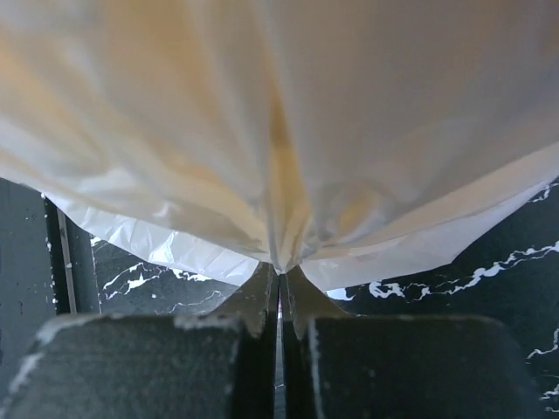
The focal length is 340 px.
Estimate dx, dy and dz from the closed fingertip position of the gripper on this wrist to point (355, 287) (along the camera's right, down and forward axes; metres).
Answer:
(0.054, 0.034, 0.094)

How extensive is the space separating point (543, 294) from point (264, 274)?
20.6cm

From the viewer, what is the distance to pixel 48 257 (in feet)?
1.014

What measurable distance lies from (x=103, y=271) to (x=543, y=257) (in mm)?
335

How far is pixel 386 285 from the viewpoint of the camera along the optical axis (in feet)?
0.787

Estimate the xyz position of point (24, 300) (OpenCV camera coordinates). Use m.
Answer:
(-0.234, 0.079, 0.307)

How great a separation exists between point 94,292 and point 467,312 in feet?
0.968

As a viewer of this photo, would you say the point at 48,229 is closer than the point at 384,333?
No

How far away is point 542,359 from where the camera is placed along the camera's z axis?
0.696ft

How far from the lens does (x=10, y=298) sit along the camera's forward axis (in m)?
0.310

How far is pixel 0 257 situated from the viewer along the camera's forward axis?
12.55 inches

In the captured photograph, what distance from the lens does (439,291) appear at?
0.231 metres

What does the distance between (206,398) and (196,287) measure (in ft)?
0.831

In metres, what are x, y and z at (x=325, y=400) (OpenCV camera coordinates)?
(0.004, 0.017, 0.032)

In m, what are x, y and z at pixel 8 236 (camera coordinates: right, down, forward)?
(-0.261, 0.023, 0.321)

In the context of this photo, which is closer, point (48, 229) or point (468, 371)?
point (468, 371)

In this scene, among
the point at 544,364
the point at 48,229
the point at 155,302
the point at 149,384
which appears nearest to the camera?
the point at 149,384

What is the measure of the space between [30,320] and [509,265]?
38.9 cm

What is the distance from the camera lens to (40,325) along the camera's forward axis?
0.983 ft

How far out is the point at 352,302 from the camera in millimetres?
244

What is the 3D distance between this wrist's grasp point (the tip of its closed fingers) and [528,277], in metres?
0.178

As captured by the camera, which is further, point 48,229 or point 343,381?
point 48,229

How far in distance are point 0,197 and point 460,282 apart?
41.2 cm

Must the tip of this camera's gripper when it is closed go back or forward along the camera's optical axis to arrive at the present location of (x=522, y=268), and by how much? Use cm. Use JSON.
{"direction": "forward", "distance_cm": 7.3}

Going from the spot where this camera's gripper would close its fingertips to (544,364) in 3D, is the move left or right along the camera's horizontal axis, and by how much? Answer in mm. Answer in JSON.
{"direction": "right", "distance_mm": 165}

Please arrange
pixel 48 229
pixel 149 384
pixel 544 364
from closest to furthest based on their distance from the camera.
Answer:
1. pixel 149 384
2. pixel 544 364
3. pixel 48 229

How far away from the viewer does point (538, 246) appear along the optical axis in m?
0.222
